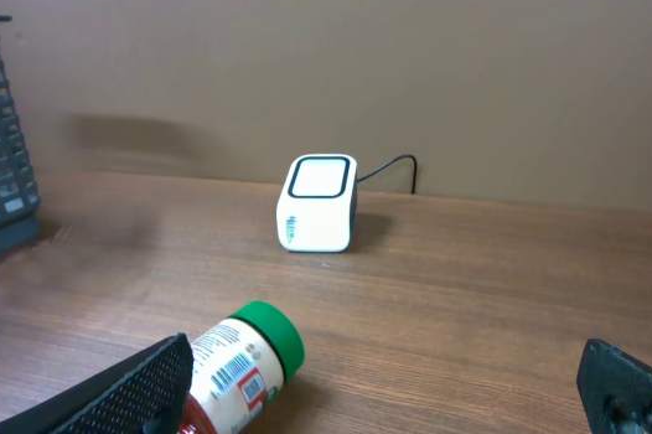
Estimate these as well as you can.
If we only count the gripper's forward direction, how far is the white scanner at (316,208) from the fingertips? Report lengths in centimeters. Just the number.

36.1

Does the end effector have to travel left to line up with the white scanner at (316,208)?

yes

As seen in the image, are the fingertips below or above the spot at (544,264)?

below

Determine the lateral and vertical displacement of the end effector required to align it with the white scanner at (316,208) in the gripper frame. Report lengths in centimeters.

8.4 to the left / 12.6 down

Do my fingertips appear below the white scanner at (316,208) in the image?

yes

